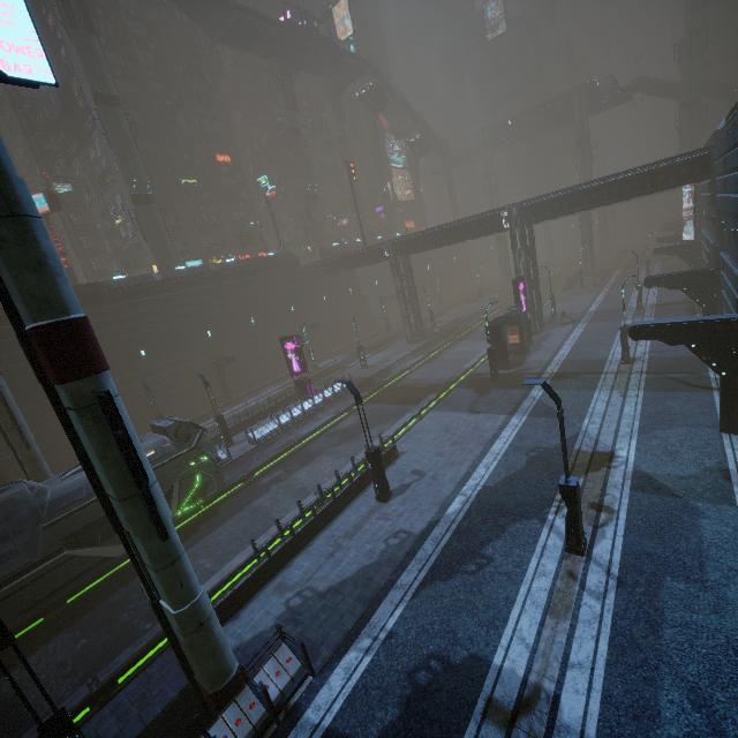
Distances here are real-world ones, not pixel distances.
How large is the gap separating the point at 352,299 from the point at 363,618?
48088mm

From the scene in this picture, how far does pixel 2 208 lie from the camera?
6.07 metres

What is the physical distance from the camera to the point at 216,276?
39.3m

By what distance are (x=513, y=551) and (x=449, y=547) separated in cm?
212

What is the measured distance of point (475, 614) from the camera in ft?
34.0

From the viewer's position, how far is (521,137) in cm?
7062

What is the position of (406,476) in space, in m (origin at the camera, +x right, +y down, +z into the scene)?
(1.80, 5.17, 17.70)

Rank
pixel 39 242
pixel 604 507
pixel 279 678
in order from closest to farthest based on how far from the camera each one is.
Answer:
1. pixel 39 242
2. pixel 279 678
3. pixel 604 507

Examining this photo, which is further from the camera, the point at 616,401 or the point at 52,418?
the point at 52,418

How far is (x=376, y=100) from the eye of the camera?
2384 inches

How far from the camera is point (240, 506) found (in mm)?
20719

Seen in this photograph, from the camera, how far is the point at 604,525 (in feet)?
40.2

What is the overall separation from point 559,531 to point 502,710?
5947mm

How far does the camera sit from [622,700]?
7.81 meters

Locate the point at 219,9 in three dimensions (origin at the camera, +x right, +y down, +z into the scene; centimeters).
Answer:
(-1574, -3787, 3891)

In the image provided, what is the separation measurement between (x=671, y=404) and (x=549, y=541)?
458 inches

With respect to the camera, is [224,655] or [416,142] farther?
[416,142]

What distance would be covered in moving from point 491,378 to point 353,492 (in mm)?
14471

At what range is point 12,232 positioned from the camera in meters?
6.15

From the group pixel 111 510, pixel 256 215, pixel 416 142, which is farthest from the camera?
pixel 416 142

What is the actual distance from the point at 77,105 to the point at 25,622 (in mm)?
51344

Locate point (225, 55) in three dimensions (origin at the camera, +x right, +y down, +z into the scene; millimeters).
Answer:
(-22468, -48997, 57750)

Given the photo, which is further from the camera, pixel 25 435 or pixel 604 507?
pixel 25 435
